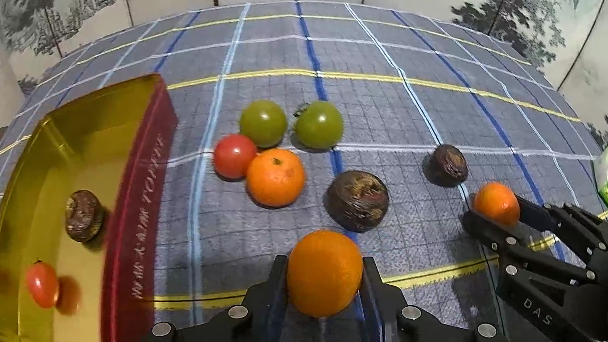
Query: In this photo, which edge of the red tomato at (234, 151) faces toward the dark fruit at (355, 198): left or right?
Result: right
Query: To wedge a folded napkin into the gap between the dark fruit at (355, 198) and the red tomato at (234, 151), which side of the red tomato at (234, 151) should it go against, from the camera's view: right or left?
Result: right
